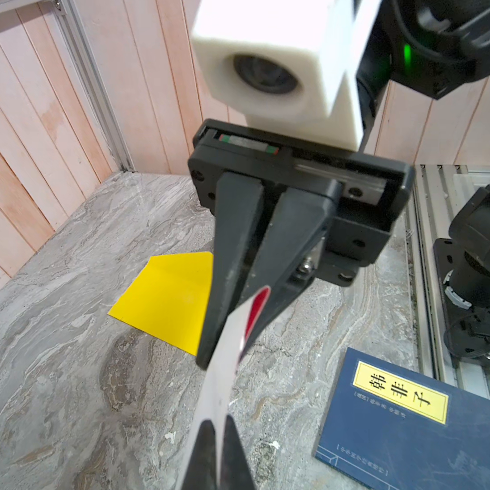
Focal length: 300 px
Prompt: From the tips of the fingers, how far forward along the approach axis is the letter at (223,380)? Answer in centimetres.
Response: Approximately 1 cm

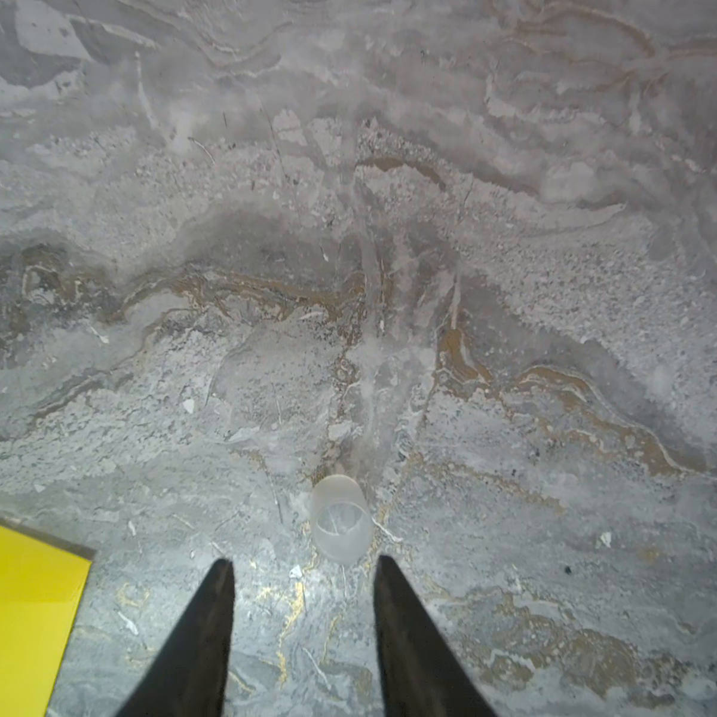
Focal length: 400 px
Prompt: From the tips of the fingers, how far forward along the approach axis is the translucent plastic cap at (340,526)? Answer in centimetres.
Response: Approximately 7 cm

